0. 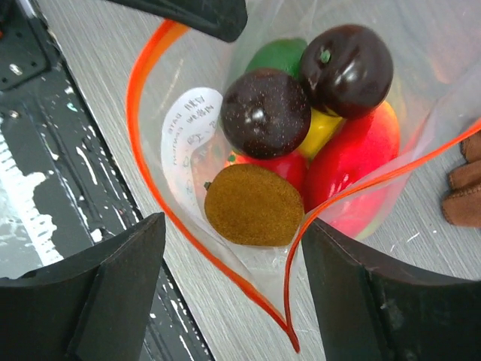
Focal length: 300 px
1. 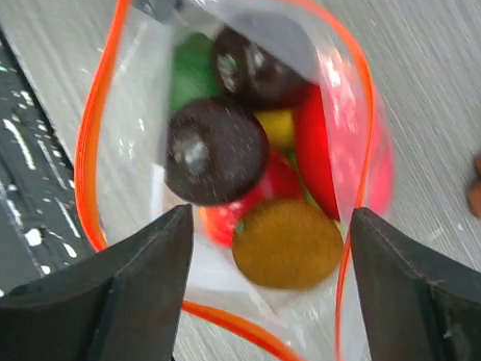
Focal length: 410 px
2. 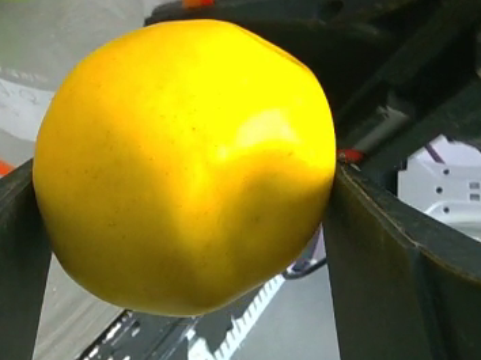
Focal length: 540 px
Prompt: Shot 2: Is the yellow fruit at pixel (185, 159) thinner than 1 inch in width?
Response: no

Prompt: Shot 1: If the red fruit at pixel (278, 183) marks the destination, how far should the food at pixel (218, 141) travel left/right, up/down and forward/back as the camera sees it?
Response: right 1.3 inches / down 0.9 inches / forward 1.3 inches

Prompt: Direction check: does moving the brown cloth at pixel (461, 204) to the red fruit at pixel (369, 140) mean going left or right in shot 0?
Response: left

